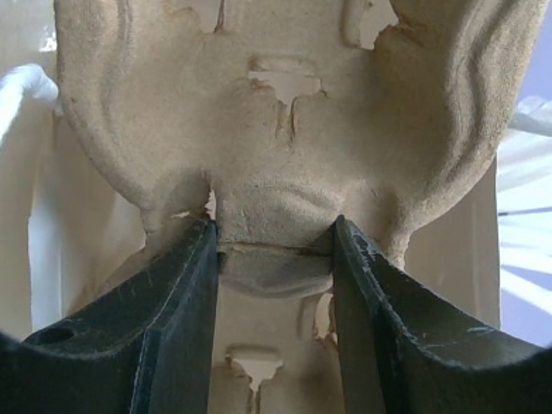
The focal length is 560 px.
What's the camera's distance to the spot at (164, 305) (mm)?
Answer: 90 millimeters.
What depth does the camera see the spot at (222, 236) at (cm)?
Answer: 14.2 centimeters.
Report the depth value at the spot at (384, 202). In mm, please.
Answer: 143 millimeters.
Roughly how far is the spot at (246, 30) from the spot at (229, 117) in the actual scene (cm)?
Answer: 2.4 centimeters.
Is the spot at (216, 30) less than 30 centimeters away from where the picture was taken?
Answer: Yes.
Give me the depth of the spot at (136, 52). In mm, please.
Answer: 124 millimeters.
